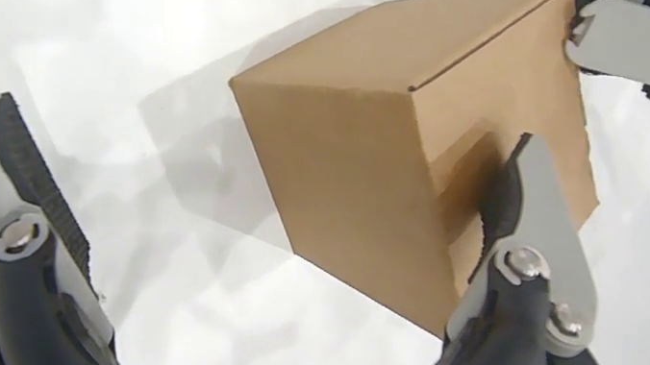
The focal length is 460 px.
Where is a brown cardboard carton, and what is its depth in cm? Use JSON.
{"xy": [380, 126], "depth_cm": 11.2}
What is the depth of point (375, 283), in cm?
14.4
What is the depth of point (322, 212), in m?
0.15
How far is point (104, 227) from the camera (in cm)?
14.5
